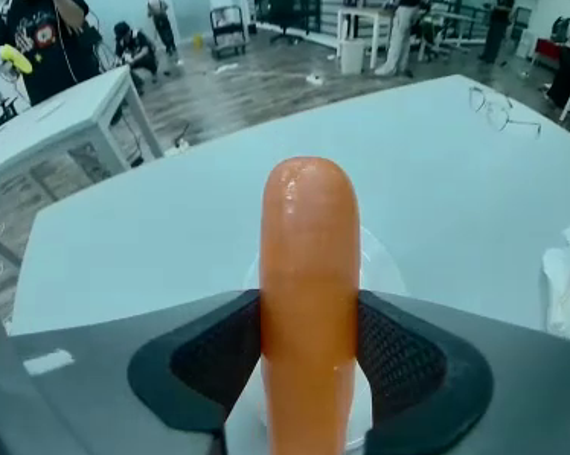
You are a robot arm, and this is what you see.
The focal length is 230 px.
nearer of the sausage located at (311, 299) and the surface at (258, 66): the sausage located at (311, 299)
viewer distance to the surface at (384, 41): 104.1 in
range the sausage located at (311, 299) to the surface at (384, 41): 162.9 in
the surface at (512, 168) range from camera: 9.5 in
distance from camera to the surface at (493, 125): 11.8 in
the surface at (425, 117) distance to camera: 12.8 in
